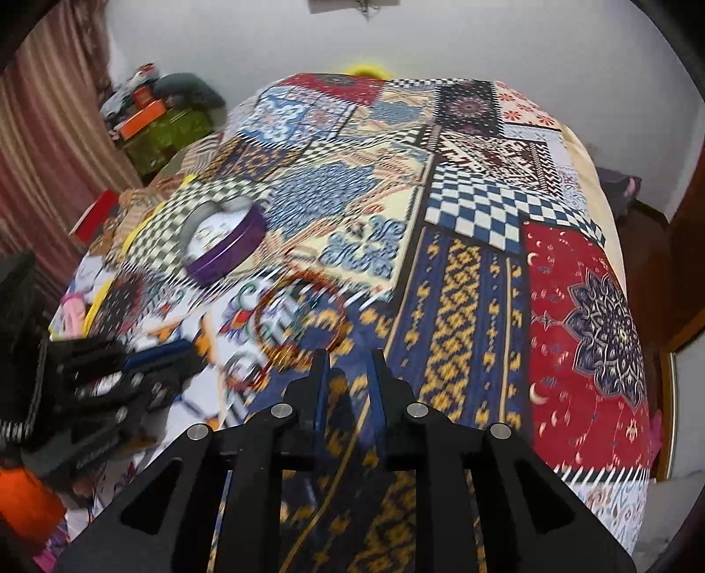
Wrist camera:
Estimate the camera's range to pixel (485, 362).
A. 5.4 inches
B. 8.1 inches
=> A
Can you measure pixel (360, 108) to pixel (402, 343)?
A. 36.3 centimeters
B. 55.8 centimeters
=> B
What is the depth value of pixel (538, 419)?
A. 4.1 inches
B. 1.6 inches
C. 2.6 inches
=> A
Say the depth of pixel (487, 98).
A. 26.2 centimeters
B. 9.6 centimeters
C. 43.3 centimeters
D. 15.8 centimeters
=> C
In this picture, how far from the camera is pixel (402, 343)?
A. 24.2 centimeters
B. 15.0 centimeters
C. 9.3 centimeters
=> B
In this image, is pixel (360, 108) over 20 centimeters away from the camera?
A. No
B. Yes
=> B
